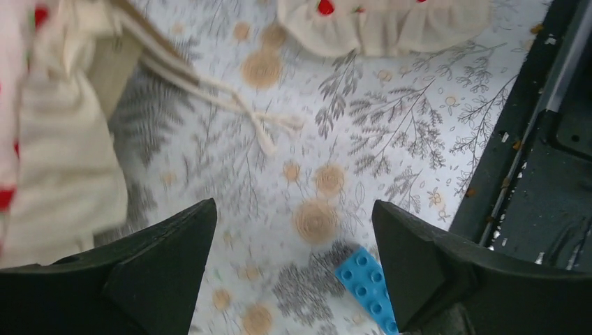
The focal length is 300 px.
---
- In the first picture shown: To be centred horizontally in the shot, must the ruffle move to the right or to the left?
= left
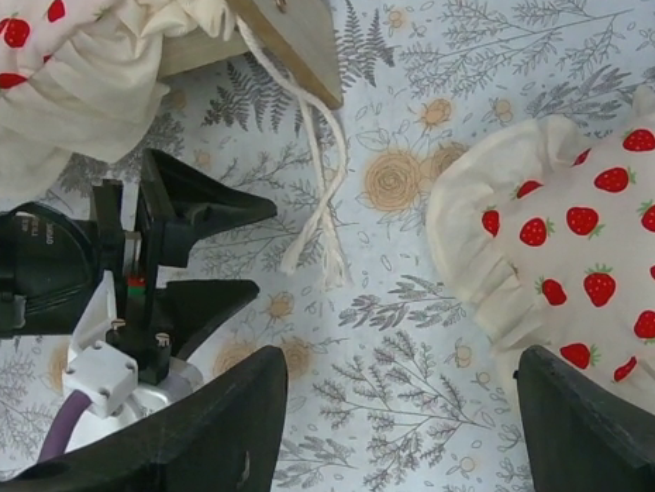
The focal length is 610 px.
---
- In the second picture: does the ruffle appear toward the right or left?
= left
